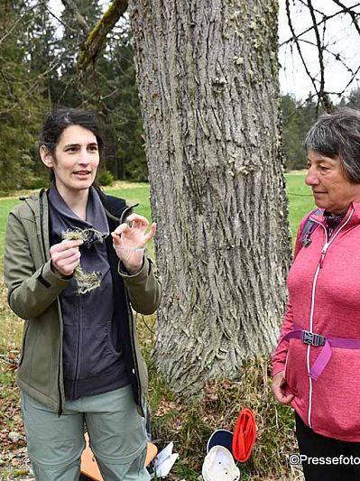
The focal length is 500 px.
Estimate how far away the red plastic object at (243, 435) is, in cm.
280.7
